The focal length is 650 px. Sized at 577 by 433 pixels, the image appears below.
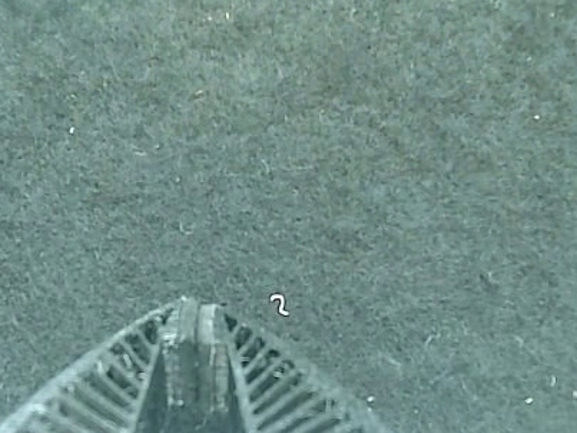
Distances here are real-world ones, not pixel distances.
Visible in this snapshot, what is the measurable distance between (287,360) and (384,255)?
5.0 cm

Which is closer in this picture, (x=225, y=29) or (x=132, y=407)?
(x=132, y=407)

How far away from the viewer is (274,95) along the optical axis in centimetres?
16.3

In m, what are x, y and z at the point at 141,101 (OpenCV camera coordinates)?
(-0.038, -0.030, 0.163)

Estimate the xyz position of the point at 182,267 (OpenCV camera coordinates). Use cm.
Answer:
(-2.6, 1.2, 15.6)

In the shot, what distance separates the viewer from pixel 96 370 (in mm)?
109

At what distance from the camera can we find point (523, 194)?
0.158 m

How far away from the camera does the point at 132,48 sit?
166 millimetres

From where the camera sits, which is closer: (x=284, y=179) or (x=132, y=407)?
(x=132, y=407)

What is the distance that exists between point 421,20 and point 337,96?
1.11 inches

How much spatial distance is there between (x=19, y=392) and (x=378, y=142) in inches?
4.15

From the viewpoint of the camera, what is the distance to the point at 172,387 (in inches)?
4.90

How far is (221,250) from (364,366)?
0.043 metres

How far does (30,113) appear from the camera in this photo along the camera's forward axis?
163 millimetres

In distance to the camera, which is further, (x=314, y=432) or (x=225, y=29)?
(x=225, y=29)

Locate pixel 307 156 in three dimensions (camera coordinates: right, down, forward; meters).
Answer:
(0.004, -0.015, 0.160)

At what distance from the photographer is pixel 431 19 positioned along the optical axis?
16.6cm

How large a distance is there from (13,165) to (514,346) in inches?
5.04

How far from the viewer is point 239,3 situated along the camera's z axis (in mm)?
167

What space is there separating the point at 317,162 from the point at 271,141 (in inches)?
0.49

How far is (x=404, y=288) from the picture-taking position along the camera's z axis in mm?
154
